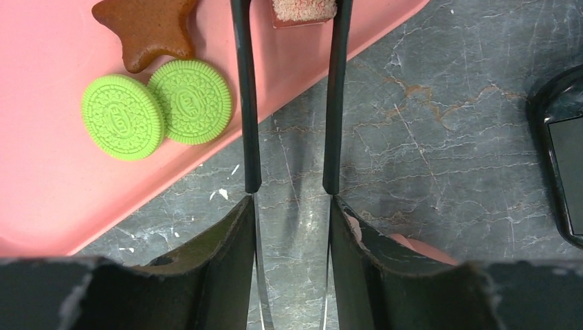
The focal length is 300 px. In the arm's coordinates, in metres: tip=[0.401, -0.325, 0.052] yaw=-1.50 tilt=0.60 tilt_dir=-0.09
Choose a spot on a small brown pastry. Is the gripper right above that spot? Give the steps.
Small brown pastry: at (146, 22)
Going straight down, the gripper lands at: (286, 178)
Error right in the picture ≈ -0.065 m
Error up in the picture ≈ 0.086 m
Picture right, in the arm's axes = (cos(yaw), sin(yaw)) = (cos(-1.50), sin(-1.50)) = (0.071, -0.997)
Picture up, in the arm's axes = (-sin(yaw), cos(yaw)) = (0.997, 0.071)
Move = error right × picture right + error up × picture up = -0.065 × (0.071, -0.997) + 0.086 × (0.997, 0.071) = (0.081, 0.071) m
Target = tip + move = (0.401, -0.325) + (0.081, 0.071) = (0.482, -0.254) m
Distance to move = √(0.081² + 0.071²) = 0.108 m
Lined up (within 0.02 m)? 0.108 ≥ 0.02, so no
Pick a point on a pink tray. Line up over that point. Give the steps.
Pink tray: at (71, 192)
Going straight down, the gripper lands at: (286, 178)
Error right in the picture ≈ -0.126 m
Error up in the picture ≈ -0.002 m
Picture right, in the arm's axes = (cos(yaw), sin(yaw)) = (cos(-1.50), sin(-1.50)) = (0.071, -0.997)
Picture up, in the arm's axes = (-sin(yaw), cos(yaw)) = (0.997, 0.071)
Move = error right × picture right + error up × picture up = -0.126 × (0.071, -0.997) + (-0.002) × (0.997, 0.071) = (-0.011, 0.125) m
Target = tip + move = (0.401, -0.325) + (-0.011, 0.125) = (0.390, -0.200) m
Distance to move = √((-0.011)² + 0.125²) = 0.125 m
Lined up before the move (within 0.02 m)? 0.125 ≥ 0.02, so no
